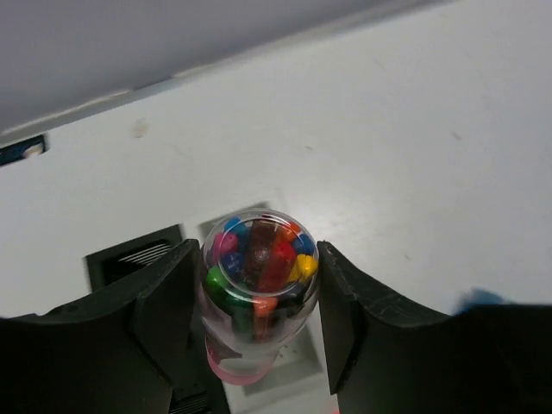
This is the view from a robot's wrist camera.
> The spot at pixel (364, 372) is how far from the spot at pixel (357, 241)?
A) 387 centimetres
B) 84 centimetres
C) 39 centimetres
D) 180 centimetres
C
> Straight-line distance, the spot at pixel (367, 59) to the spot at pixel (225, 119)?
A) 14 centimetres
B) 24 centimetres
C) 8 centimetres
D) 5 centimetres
B
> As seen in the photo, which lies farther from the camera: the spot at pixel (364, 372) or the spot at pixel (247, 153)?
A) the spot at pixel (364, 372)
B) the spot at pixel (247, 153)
B
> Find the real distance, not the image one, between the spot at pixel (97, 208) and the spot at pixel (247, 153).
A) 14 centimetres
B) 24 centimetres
B
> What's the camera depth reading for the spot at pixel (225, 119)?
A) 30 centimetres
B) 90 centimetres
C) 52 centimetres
C
